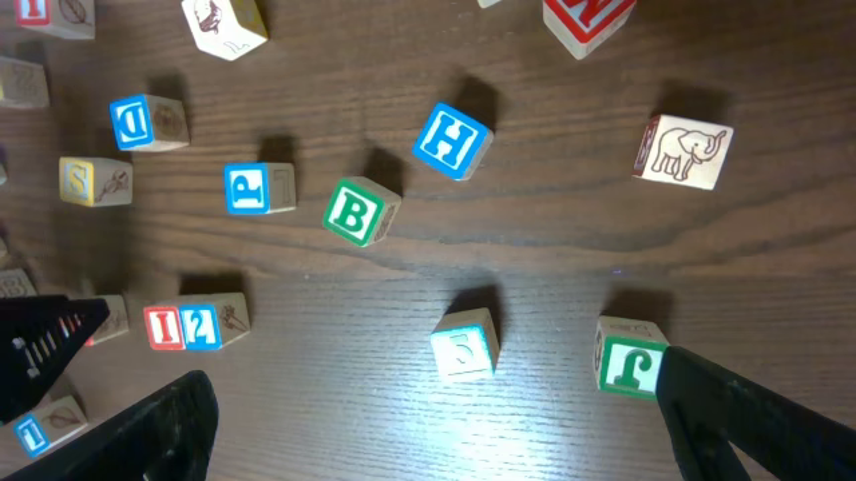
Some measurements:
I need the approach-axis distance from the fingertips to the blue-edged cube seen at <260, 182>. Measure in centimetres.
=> roughly 17.1 cm
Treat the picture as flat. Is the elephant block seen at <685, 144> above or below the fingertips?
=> above
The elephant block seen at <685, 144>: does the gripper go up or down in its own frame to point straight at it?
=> up
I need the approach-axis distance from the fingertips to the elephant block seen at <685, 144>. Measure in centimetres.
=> roughly 12.1 cm
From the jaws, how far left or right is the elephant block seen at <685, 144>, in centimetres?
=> right: 11.6 cm
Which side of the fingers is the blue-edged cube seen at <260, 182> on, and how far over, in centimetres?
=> left: 9.7 cm
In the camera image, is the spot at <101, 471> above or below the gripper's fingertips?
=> below
